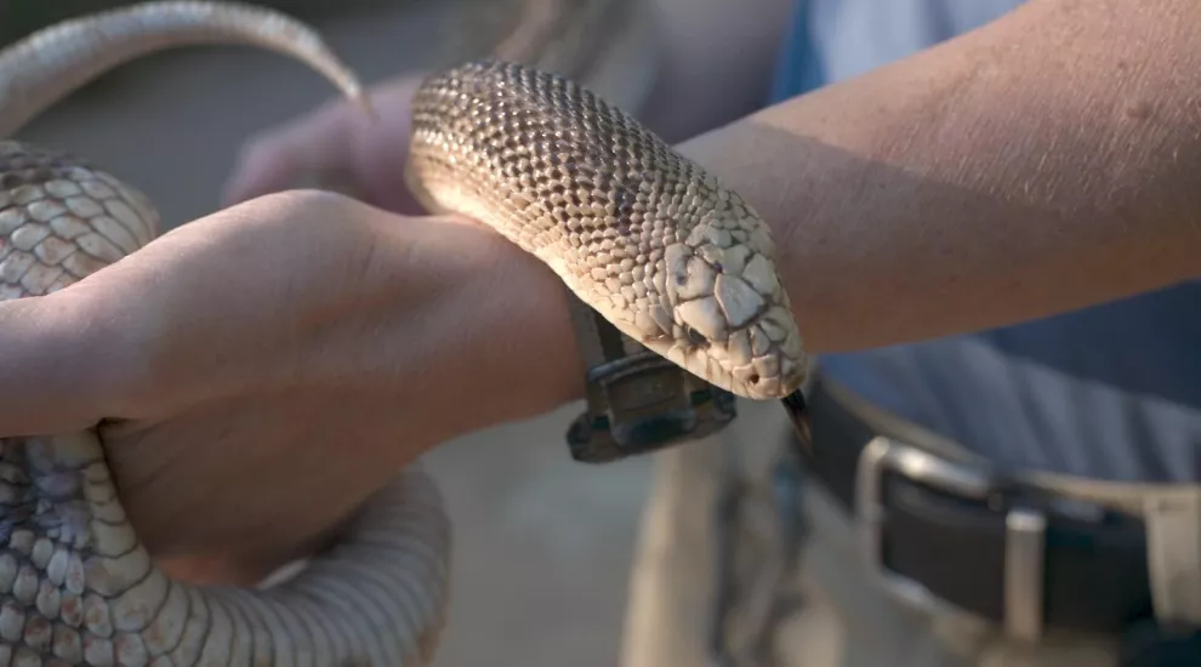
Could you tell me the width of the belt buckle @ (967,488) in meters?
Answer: Around 0.045 metres, I'd say.
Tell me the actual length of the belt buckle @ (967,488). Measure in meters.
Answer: It's 0.065 metres long.
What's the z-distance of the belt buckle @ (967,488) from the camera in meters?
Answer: Close to 0.534 metres.
